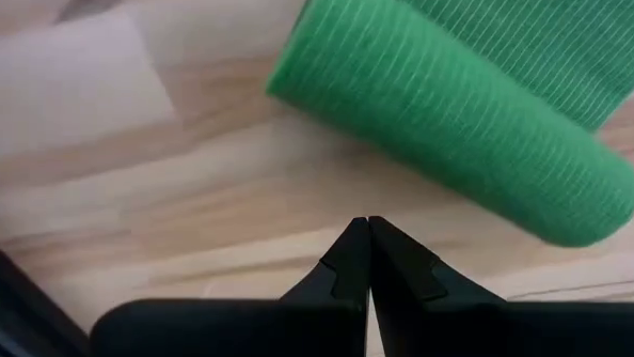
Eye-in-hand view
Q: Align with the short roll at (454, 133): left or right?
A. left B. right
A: B
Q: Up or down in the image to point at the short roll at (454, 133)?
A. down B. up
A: B
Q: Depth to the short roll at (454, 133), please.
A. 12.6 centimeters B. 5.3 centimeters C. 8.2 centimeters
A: C
